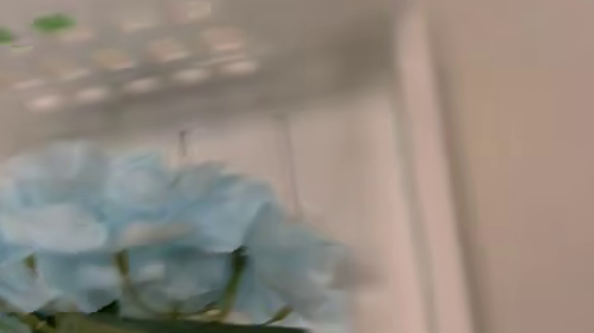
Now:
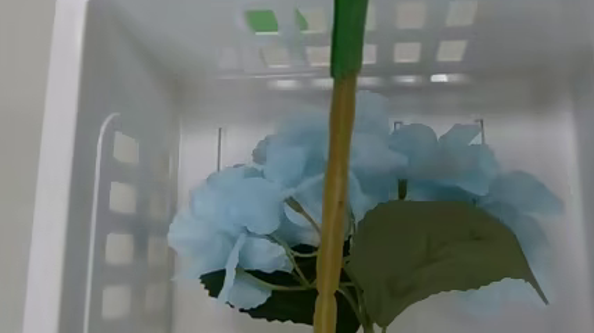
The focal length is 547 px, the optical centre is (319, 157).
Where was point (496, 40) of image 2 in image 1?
[267, 21]
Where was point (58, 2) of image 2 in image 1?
out of view
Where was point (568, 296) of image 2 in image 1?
[403, 314]
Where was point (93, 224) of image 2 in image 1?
out of view
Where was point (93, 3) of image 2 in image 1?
out of view
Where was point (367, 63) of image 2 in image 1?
[126, 67]
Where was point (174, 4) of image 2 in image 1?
out of view
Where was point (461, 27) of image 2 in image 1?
[207, 16]
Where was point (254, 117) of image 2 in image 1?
[20, 148]
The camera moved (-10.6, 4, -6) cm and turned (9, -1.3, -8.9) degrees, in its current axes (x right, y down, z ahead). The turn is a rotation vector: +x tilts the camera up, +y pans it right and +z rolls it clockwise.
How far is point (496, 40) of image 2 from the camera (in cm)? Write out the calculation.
In image 1: (267, 21)
Lens distortion: small
Corrected for the turn = (267, 21) rotated by (-9, 1.3, 8.9) degrees = (295, 104)
Shift in x = 295 - 496 = -201 px
Pixels from centre = 295 - 319 = -24 px
Depth = (focal length * move right - pixels from centre * move ahead) / shift = (547 * (-10.6) - (-24) * (-6)) / (-201) = (-5798.2 - 144) / (-201) = -5942.2 / (-201) = 29.6 cm
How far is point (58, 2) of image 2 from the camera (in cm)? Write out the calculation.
In image 1: out of view, so can't triangulate
Depth by eye ~ 24.9 cm
